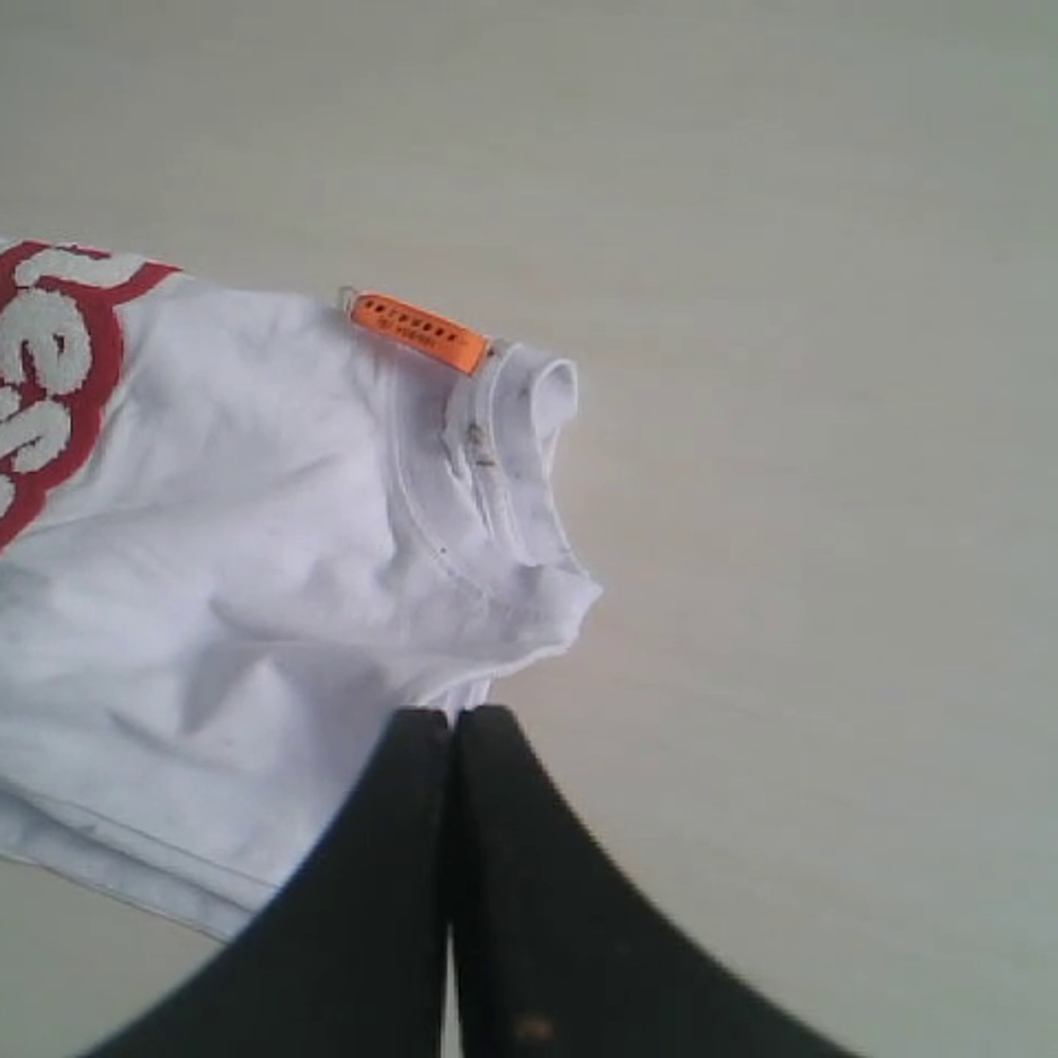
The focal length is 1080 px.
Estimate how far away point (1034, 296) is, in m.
0.410
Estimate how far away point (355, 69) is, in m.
0.515
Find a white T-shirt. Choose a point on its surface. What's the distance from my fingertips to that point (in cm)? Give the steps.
Where the fingertips would meet: pixel (458, 795), depth ≈ 12.0 cm
White T-shirt: pixel (117, 538), depth ≈ 37.2 cm
Forward = object depth − fingertip depth = 37.2 − 12.0 = 25.2 cm
Right of the fingertips ≈ -11.3 cm
Down from the fingertips ≈ -1.7 cm
Straight-line distance = √(forward² + right² + down²) = √(25.2² + (-11.3)² + (-1.7)²) = 27.7 cm
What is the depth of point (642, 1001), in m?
0.066
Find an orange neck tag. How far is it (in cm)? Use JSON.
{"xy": [382, 314], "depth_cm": 38.9}
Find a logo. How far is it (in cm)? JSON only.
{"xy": [47, 340], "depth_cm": 40.7}
